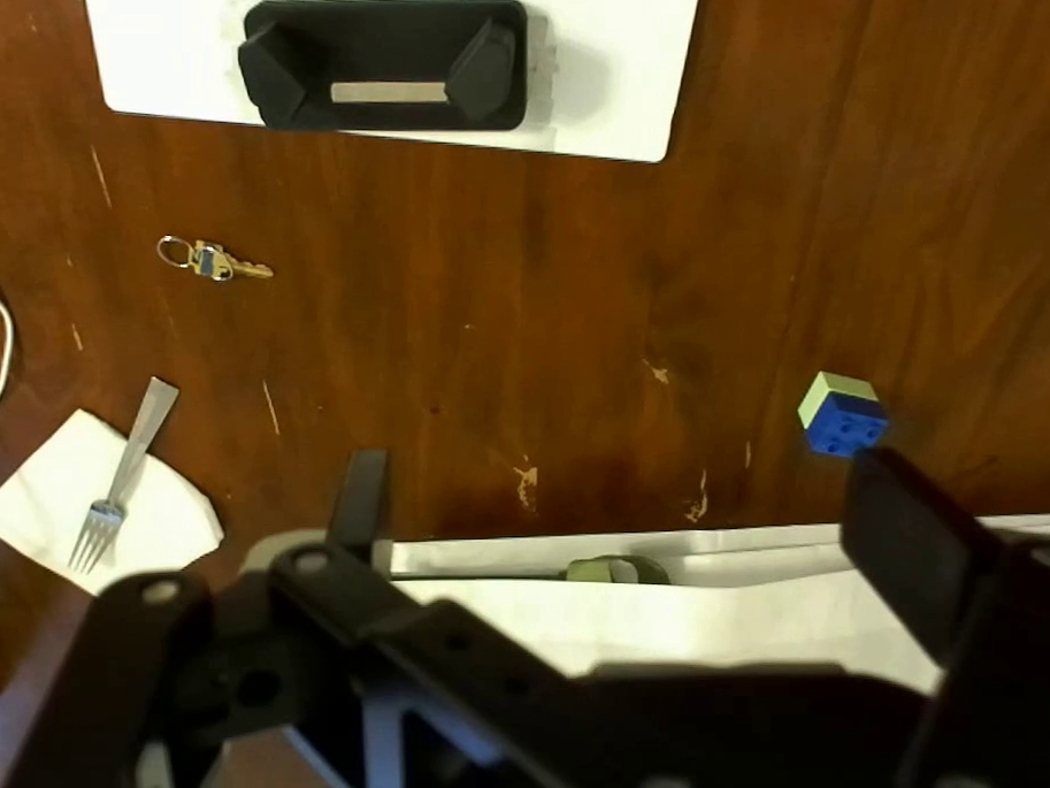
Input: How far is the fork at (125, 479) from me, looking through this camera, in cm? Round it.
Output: approximately 63 cm
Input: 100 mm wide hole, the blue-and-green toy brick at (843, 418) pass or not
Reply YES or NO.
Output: YES
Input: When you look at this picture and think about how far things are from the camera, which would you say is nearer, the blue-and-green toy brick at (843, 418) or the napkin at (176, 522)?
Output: the blue-and-green toy brick
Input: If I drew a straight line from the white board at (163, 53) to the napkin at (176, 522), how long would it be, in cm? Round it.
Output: approximately 35 cm
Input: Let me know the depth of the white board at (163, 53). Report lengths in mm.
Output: approximately 437 mm
